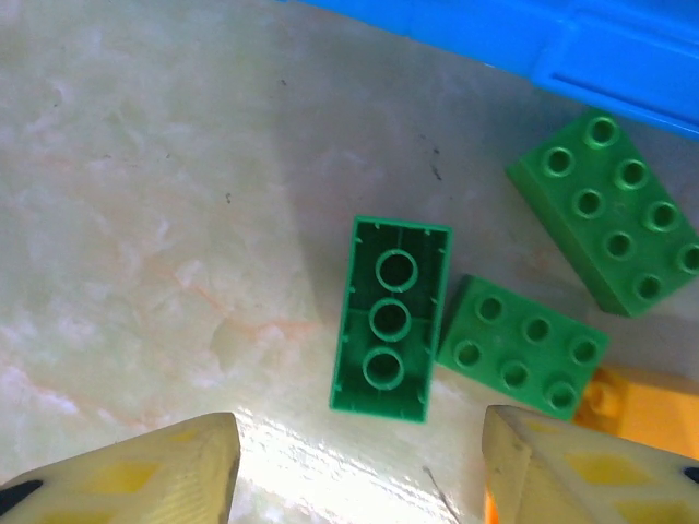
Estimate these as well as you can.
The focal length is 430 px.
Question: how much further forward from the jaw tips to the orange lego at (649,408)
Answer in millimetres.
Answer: 25 mm along the approach axis.

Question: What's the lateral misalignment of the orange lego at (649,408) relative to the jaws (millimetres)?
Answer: My estimate is 85 mm right.

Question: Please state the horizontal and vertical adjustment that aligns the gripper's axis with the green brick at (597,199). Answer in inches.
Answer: It's 2.9 in right and 1.4 in up in the gripper's frame.

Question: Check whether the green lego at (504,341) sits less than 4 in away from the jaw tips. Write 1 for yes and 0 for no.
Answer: 1

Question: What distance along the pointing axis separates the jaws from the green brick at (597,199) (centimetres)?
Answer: Something like 5.9 cm.

